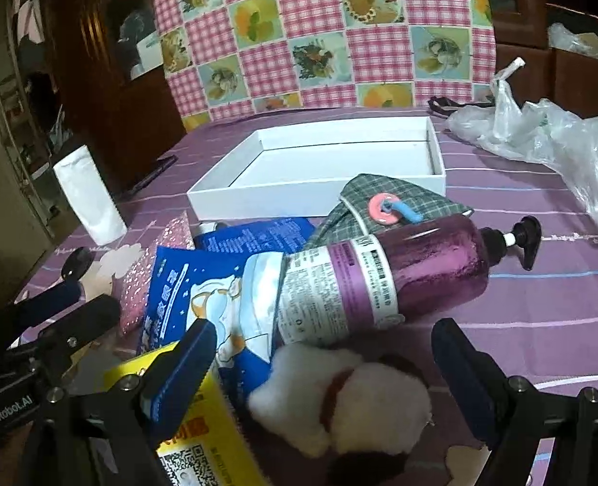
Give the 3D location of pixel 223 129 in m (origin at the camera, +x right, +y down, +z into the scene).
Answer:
(-0.188, -0.276, 0.667)

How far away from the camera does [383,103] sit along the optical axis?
0.556m

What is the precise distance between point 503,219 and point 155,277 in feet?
0.966

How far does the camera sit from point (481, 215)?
22.7cm

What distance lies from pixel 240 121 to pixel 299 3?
32.1cm

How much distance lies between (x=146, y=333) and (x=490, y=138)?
40.5cm

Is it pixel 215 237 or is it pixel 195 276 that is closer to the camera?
pixel 195 276

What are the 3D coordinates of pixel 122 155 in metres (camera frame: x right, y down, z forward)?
(-0.648, -0.315, 0.900)

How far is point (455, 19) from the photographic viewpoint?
372 mm

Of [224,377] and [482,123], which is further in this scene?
[482,123]

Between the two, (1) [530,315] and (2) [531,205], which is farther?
(2) [531,205]

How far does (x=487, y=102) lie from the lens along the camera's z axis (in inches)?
18.56

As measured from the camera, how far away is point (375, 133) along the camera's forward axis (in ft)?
1.286

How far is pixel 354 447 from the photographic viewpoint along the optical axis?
0.097 m

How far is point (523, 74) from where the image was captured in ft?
1.284

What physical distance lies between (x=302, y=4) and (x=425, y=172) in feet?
1.459

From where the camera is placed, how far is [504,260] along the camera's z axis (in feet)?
0.602

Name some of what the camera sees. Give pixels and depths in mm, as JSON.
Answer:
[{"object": "purple sheet", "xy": [566, 310], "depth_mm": 132}, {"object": "crumpled plastic bag", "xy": [546, 137], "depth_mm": 203}, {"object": "yellow packet", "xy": [215, 449], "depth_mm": 106}, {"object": "grey plaid cloth", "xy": [353, 204], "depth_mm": 207}, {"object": "purple pump bottle", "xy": [413, 272], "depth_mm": 139}, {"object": "open white box", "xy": [317, 207], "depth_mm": 271}]
